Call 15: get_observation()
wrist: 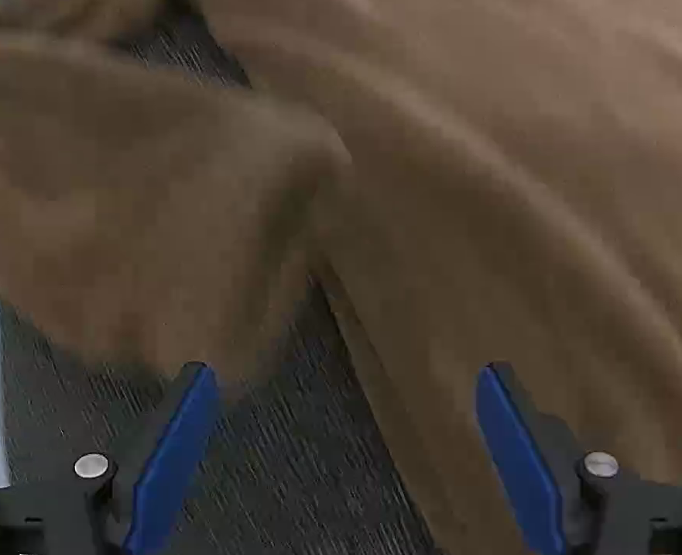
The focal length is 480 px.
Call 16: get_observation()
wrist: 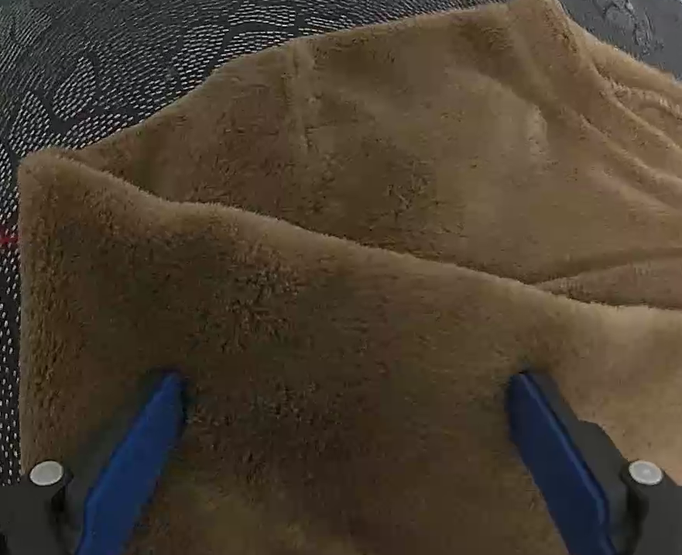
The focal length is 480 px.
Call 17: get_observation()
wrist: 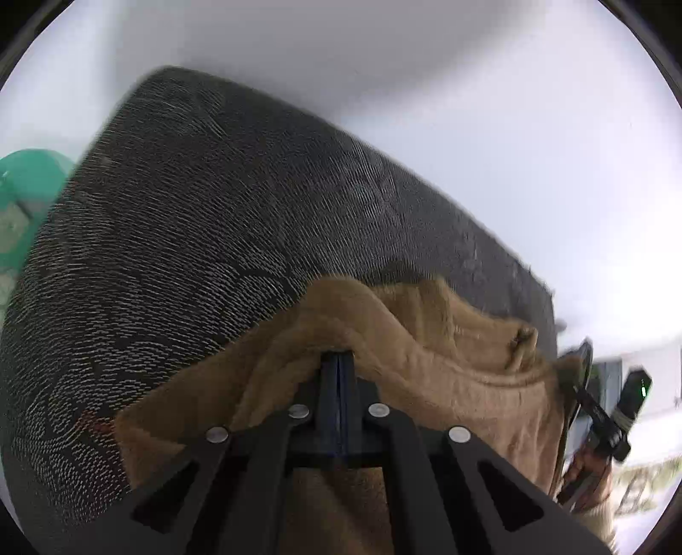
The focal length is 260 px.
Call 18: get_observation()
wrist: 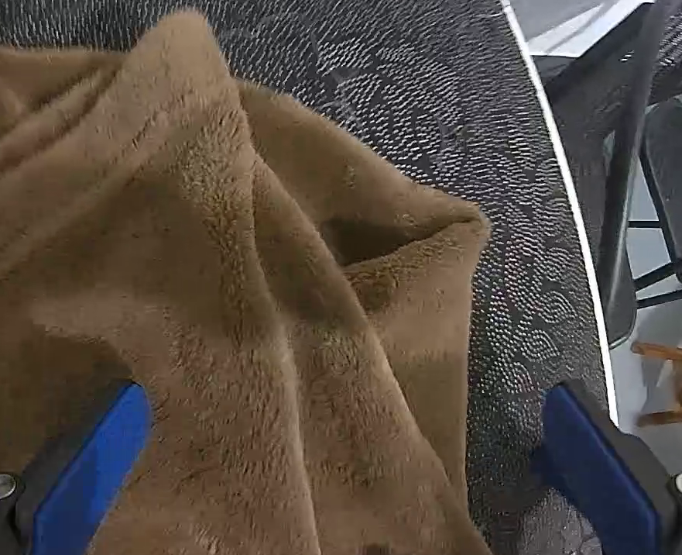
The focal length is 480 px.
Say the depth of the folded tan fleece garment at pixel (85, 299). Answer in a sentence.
The camera is 11.3 centimetres from the folded tan fleece garment at pixel (85, 299).

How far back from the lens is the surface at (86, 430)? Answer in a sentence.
I'd estimate 8.3 centimetres.

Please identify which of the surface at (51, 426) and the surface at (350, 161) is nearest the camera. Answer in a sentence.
It's the surface at (51, 426).

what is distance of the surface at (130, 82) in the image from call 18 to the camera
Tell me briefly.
About 11.3 centimetres.

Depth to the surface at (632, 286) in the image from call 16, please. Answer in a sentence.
The camera is 14.8 centimetres from the surface at (632, 286) in the image from call 16.

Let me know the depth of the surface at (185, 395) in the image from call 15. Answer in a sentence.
I'd say 9.4 centimetres.

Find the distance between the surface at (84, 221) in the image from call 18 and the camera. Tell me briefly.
About 11.1 centimetres from the camera.

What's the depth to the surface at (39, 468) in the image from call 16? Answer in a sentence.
It's roughly 6.9 centimetres from the lens.

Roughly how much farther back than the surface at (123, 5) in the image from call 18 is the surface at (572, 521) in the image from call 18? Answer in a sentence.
The surface at (572, 521) in the image from call 18 is 8.2 centimetres farther back.

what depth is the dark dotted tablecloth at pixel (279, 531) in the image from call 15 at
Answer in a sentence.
The depth is 14.8 centimetres.

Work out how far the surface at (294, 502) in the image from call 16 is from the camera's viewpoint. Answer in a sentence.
The depth is 11.3 centimetres.

